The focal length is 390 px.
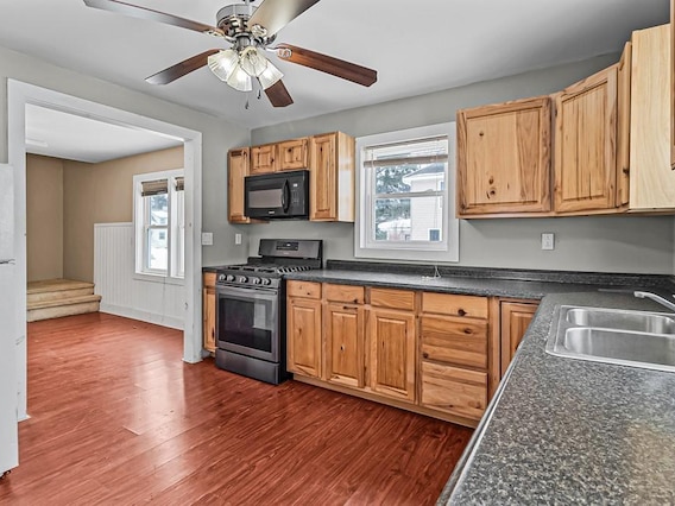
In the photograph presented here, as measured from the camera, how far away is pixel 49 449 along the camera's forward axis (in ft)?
7.47

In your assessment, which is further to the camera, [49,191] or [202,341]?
[49,191]

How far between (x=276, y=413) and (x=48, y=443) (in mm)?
1345

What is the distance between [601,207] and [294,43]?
2.05 meters

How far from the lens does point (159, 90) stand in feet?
10.8

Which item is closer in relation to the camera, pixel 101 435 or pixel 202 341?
pixel 101 435

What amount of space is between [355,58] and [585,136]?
1.50 m

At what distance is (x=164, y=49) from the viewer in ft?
8.47

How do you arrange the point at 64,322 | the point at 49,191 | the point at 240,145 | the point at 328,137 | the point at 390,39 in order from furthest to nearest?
1. the point at 49,191
2. the point at 64,322
3. the point at 240,145
4. the point at 328,137
5. the point at 390,39

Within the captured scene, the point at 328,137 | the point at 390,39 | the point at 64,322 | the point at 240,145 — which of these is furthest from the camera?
the point at 64,322

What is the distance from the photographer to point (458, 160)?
2.73m

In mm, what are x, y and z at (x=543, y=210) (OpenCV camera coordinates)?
(1290, -264, 2445)

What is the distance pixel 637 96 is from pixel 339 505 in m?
2.33

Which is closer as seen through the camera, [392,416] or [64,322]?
[392,416]

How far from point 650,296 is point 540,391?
3.34 feet

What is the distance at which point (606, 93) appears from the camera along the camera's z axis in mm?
2057

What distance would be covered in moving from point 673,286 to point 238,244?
3636mm

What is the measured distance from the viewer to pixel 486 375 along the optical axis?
2.42 metres

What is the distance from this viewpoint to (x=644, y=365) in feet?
3.32

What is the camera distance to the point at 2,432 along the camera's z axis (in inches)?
78.0

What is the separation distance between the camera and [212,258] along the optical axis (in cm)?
402

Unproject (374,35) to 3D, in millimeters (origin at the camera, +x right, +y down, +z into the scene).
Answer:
(226, -1309, 2357)

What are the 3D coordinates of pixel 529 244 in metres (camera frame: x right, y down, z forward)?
(1.38, -0.06, 2.80)
